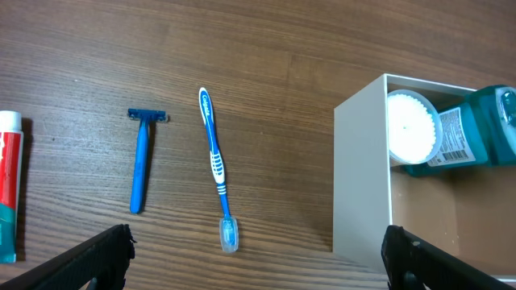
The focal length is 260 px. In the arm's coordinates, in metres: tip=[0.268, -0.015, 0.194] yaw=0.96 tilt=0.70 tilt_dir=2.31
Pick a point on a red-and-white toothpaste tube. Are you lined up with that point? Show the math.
Red-and-white toothpaste tube: pixel (11, 134)
Where the gripper would land if lowered straight down: (222, 216)
Gap right in the picture ≈ -0.208 m
Gap up in the picture ≈ 0.076 m
Picture right, in the arm's axes = (cos(yaw), sin(yaw)) = (cos(0.96), sin(0.96)) = (0.574, 0.819)
Picture up, in the arm's axes = (-sin(yaw), cos(yaw)) = (-0.819, 0.574)
Move = gap right * picture right + gap up * picture up = -0.208 * (0.574, 0.819) + 0.076 * (-0.819, 0.574) = (-0.182, -0.127) m
Target = tip + move = (0.268, -0.015) + (-0.182, -0.127) = (0.086, -0.142) m
Length of the move = sqrt((-0.182)^2 + (-0.127)^2) = 0.222 m
Lined up (within 0.02 m)? 0.222 >= 0.02, so no
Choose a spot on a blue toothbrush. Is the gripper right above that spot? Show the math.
Blue toothbrush: pixel (228, 225)
Where the gripper would land if lowered straight down: (222, 216)
Gap right in the picture ≈ 0.006 m
Gap up in the picture ≈ -0.009 m
Picture right, in the arm's axes = (cos(yaw), sin(yaw)) = (cos(0.96), sin(0.96)) = (0.574, 0.819)
Picture up, in the arm's axes = (-sin(yaw), cos(yaw)) = (-0.819, 0.574)
Move = gap right * picture right + gap up * picture up = 0.006 * (0.574, 0.819) + (-0.009) * (-0.819, 0.574) = (0.011, 0.000) m
Target = tip + move = (0.268, -0.015) + (0.011, 0.000) = (0.279, -0.015) m
Length of the move = sqrt(0.011^2 + 0.000^2) = 0.011 m
Lined up (within 0.02 m)? 0.011 < 0.02, so yes
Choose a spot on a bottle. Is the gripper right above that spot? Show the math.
Bottle: pixel (479, 121)
Where the gripper would land if lowered straight down: (222, 216)
Gap right in the picture ≈ 0.234 m
Gap up in the picture ≈ 0.094 m
Picture right, in the arm's axes = (cos(yaw), sin(yaw)) = (cos(0.96), sin(0.96)) = (0.574, 0.819)
Picture up, in the arm's axes = (-sin(yaw), cos(yaw)) = (-0.819, 0.574)
Move = gap right * picture right + gap up * picture up = 0.234 * (0.574, 0.819) + 0.094 * (-0.819, 0.574) = (0.057, 0.246) m
Target = tip + move = (0.268, -0.015) + (0.057, 0.246) = (0.325, 0.231) m
Length of the move = sqrt(0.057^2 + 0.246^2) = 0.253 m
Lined up (within 0.02 m)? 0.253 >= 0.02, so no
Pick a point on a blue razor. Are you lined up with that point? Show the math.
Blue razor: pixel (149, 116)
Where the gripper would land if lowered straight down: (222, 216)
Gap right in the picture ≈ -0.085 m
Gap up in the picture ≈ 0.106 m
Picture right, in the arm's axes = (cos(yaw), sin(yaw)) = (cos(0.96), sin(0.96)) = (0.574, 0.819)
Picture up, in the arm's axes = (-sin(yaw), cos(yaw)) = (-0.819, 0.574)
Move = gap right * picture right + gap up * picture up = -0.085 * (0.574, 0.819) + 0.106 * (-0.819, 0.574) = (-0.136, -0.009) m
Target = tip + move = (0.268, -0.015) + (-0.136, -0.009) = (0.132, -0.024) m
Length of the move = sqrt((-0.136)^2 + (-0.009)^2) = 0.136 m
Lined up (within 0.02 m)? 0.136 >= 0.02, so no
